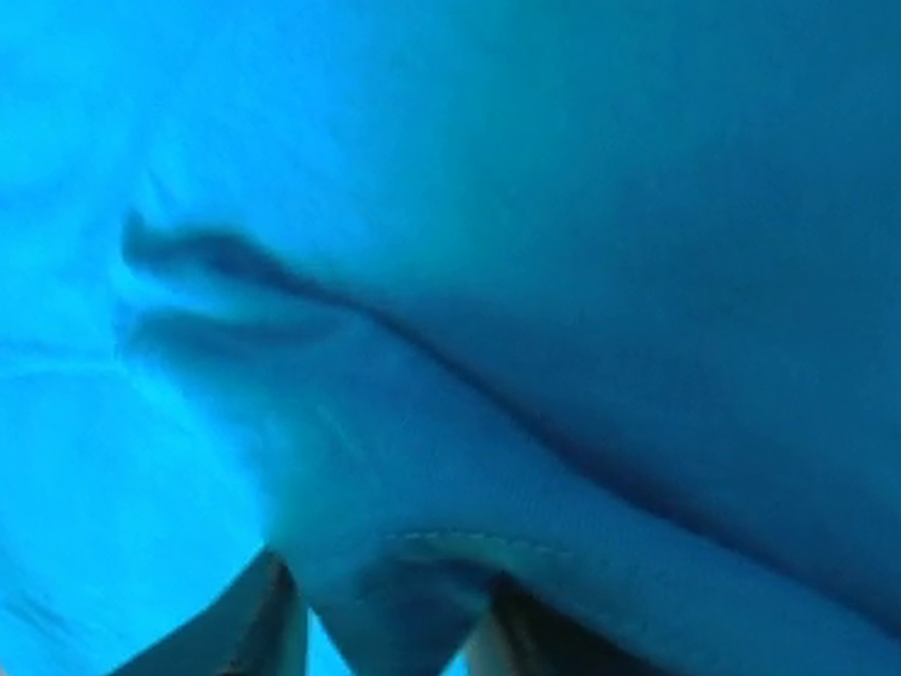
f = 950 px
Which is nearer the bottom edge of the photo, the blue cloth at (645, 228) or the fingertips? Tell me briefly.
The fingertips are closer to the bottom edge than the blue cloth at (645, 228).

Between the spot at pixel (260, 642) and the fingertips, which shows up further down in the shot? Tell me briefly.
In the shot, the spot at pixel (260, 642) appears further down.

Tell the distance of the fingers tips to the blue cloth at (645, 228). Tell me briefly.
About 7 centimetres straight-line.

